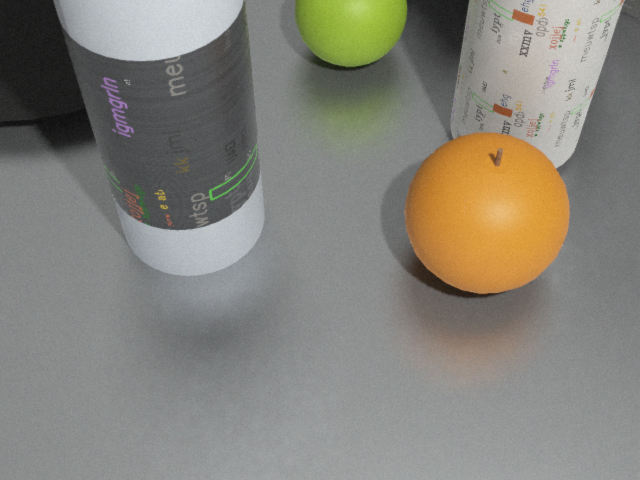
So is the point at (168, 170) further from the camera than 100 cm, would you say?
A. Yes B. No
Answer:
B
From the camera's point of view, which is nearer: the point at (259, 318) or the point at (190, 139)?
A. the point at (259, 318) B. the point at (190, 139)
Answer:
B
I want to know how far the point at (465, 266) is from the camera.
A. 77.0 cm B. 138.7 cm C. 42.7 cm
Answer:
C
Camera-to-point at (231, 243) range?
A. 84.2 cm B. 151.5 cm C. 26.0 cm D. 46.8 cm
Answer:
D
